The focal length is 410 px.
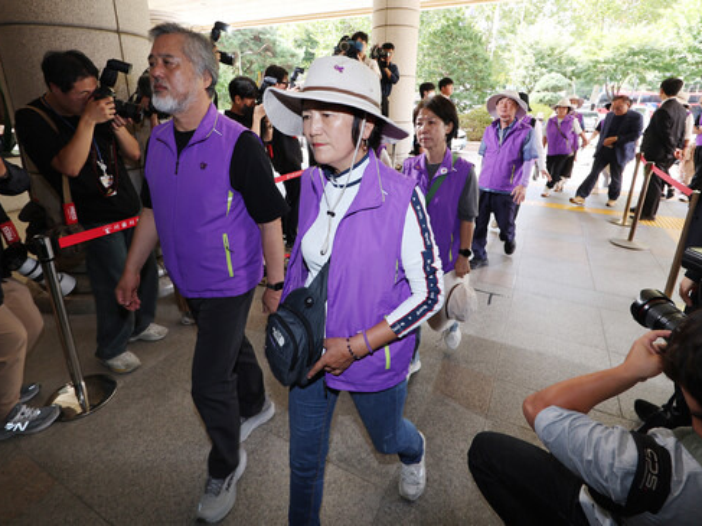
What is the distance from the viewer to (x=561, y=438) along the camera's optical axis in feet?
3.59

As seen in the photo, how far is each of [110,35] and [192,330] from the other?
280 cm

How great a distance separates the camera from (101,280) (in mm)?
3084

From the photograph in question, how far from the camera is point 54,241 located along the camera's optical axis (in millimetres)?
2520

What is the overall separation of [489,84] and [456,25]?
151 inches

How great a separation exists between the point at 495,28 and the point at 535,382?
28.3 meters

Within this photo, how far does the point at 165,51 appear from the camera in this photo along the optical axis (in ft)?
6.28

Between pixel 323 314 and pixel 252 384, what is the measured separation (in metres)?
1.36

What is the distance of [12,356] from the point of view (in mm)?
2321

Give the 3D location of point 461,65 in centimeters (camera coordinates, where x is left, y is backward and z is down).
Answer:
(-647, -2373, -1154)

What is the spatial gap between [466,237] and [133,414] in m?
2.59

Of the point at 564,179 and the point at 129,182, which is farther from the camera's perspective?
the point at 564,179

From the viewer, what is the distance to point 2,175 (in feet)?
7.12

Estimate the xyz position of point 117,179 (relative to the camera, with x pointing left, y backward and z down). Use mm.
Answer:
(1749, -3039, -627)

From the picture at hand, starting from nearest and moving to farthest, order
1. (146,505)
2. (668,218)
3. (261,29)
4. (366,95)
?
(366,95) < (146,505) < (668,218) < (261,29)

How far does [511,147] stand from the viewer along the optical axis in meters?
4.96

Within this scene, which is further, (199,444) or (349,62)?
(199,444)

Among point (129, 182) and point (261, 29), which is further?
point (261, 29)

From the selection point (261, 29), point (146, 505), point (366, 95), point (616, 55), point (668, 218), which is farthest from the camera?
point (261, 29)

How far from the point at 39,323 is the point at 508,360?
337cm

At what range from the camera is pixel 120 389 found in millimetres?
2976

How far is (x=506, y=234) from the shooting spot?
5555mm

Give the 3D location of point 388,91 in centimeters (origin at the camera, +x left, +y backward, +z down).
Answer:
(-36, -395, -167)
